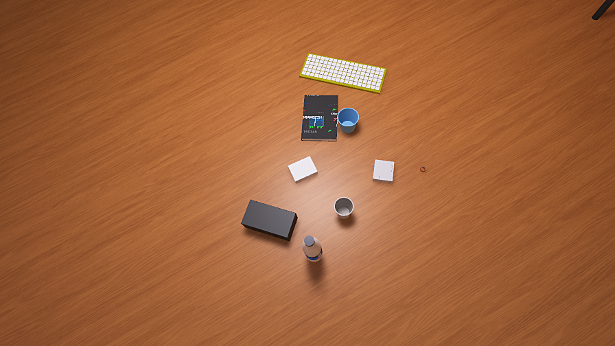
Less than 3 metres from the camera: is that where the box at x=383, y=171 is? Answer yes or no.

yes

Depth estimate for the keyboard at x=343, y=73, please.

Roughly 1.48 metres.

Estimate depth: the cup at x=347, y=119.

Maybe 1.40 metres.

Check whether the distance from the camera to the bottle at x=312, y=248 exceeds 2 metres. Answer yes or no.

no

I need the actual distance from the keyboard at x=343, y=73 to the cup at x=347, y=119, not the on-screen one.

Best guess: 0.23 metres.

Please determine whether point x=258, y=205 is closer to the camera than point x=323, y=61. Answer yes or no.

yes

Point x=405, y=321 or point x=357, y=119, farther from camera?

It would be point x=357, y=119.

